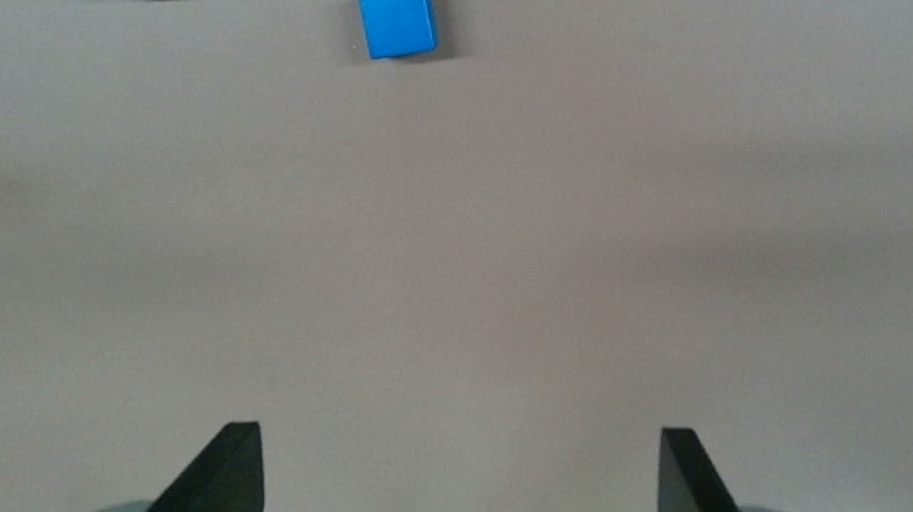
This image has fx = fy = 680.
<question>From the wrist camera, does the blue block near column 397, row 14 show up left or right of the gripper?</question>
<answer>left</answer>
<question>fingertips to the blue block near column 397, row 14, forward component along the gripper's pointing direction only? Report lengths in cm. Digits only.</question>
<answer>36.1</answer>
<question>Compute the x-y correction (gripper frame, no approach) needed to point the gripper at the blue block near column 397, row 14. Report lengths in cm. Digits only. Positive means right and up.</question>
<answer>(-7.2, 15.5)</answer>
